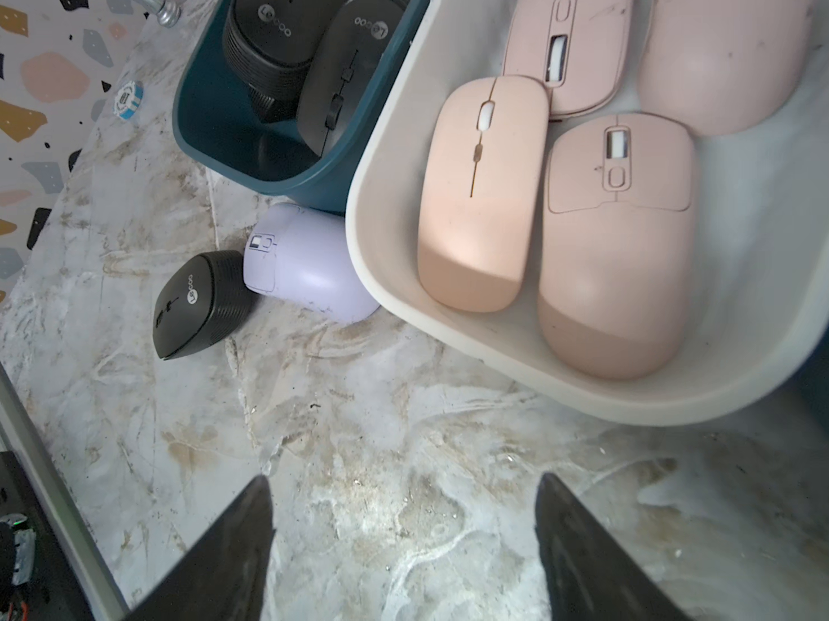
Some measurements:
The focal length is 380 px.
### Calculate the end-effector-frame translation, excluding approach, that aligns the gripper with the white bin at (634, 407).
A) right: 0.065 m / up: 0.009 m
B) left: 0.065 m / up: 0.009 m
A

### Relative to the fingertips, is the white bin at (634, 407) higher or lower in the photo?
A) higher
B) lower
A

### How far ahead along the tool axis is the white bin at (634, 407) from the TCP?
0.020 m

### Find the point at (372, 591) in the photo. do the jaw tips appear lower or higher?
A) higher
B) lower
A

